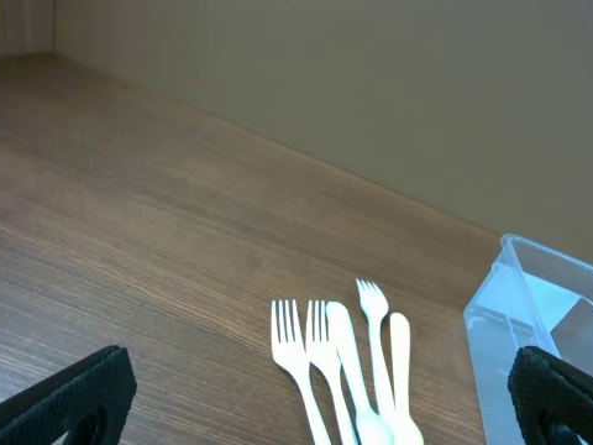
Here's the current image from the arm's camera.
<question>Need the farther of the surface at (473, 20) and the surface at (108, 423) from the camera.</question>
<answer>surface at (473, 20)</answer>
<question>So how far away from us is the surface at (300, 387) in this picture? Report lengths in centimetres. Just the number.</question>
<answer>28.5</answer>
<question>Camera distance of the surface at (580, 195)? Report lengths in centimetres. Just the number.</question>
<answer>54.0</answer>
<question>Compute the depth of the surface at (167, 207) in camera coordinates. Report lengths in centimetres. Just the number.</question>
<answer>41.5</answer>
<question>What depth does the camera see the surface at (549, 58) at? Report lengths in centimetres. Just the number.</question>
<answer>47.2</answer>
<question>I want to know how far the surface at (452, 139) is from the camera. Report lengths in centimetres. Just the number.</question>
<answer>55.3</answer>
